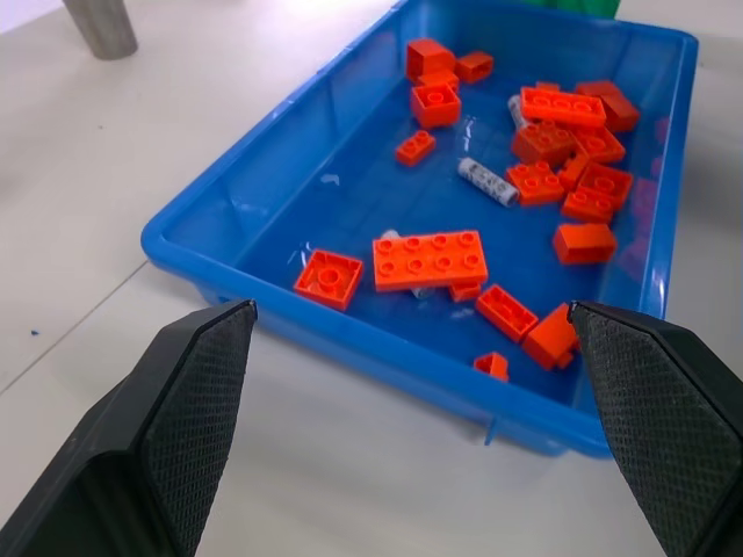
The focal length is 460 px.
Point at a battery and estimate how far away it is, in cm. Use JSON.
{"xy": [488, 182], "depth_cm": 30.2}
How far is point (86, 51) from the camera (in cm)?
45.6
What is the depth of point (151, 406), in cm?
6.1
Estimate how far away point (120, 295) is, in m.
0.27
